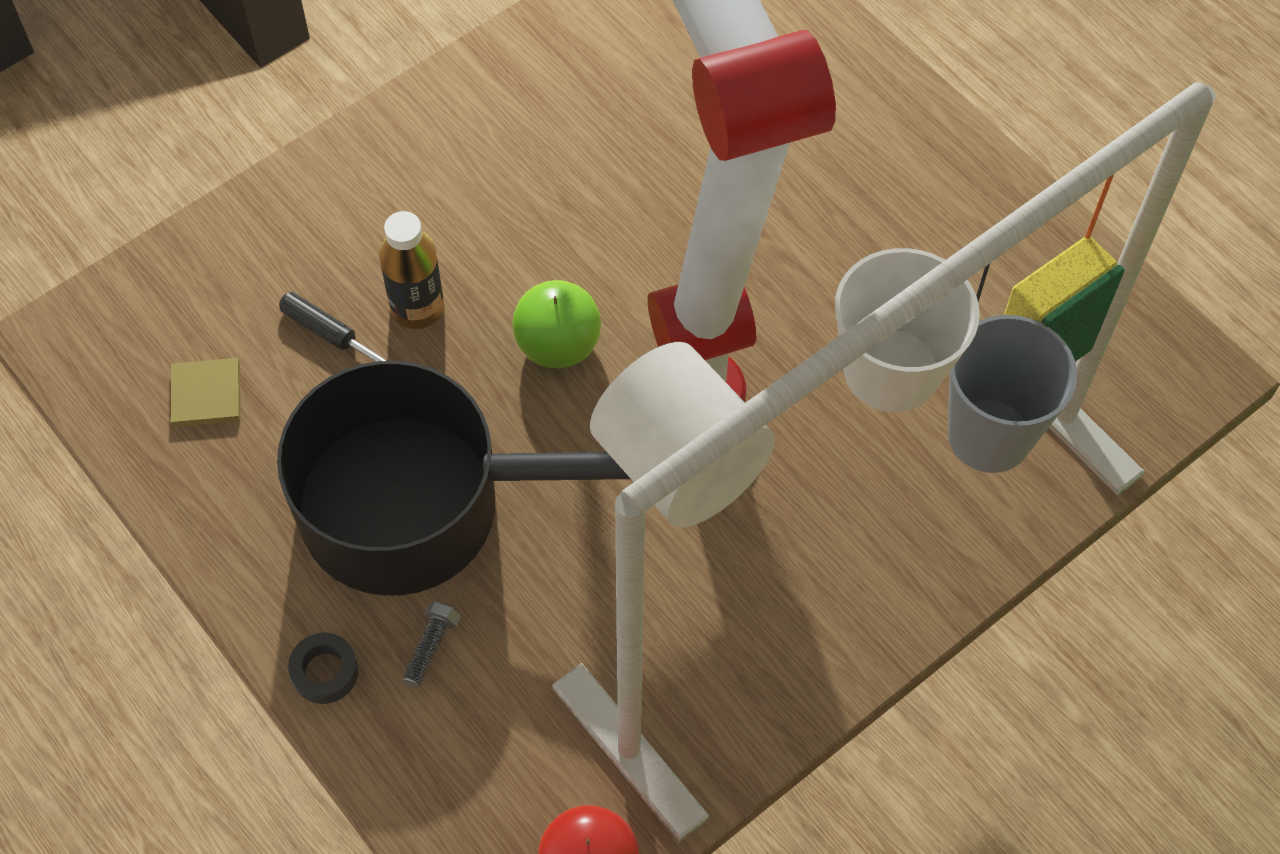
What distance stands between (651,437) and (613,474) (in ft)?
1.165

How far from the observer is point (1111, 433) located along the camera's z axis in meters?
1.659

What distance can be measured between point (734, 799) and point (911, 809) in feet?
3.351

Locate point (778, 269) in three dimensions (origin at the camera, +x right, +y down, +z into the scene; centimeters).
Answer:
(12.4, -14.1, 173.5)

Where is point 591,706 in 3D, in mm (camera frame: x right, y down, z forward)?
(-38, 221, 1529)

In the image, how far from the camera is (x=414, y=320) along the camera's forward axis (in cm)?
169.1

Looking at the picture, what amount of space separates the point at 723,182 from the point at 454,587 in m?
0.490

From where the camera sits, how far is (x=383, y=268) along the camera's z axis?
64.38 inches

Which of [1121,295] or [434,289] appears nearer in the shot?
[1121,295]

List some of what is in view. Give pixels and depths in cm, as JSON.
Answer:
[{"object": "pot", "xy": [402, 476], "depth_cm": 163.1}, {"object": "screwdriver", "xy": [322, 324], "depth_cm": 168.1}]

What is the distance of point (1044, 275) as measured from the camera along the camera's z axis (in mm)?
1312

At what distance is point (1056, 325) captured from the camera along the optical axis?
1309 mm

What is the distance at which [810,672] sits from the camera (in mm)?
1556

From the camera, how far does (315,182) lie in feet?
5.826

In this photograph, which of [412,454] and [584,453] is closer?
[584,453]

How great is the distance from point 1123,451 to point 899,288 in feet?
1.529

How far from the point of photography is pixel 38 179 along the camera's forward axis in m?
2.917

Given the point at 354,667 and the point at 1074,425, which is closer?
the point at 354,667
